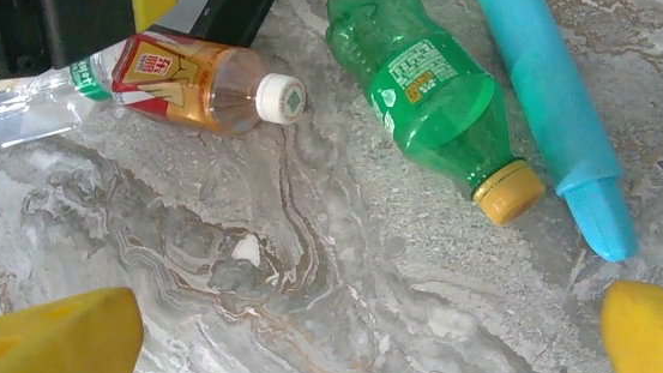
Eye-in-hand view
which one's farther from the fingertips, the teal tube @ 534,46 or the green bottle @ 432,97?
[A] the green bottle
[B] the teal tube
B
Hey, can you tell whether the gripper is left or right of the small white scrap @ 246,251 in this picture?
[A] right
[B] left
A
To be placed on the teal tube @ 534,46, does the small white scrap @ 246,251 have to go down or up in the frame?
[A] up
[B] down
A
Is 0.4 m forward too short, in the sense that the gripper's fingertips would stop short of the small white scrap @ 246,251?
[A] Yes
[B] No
B
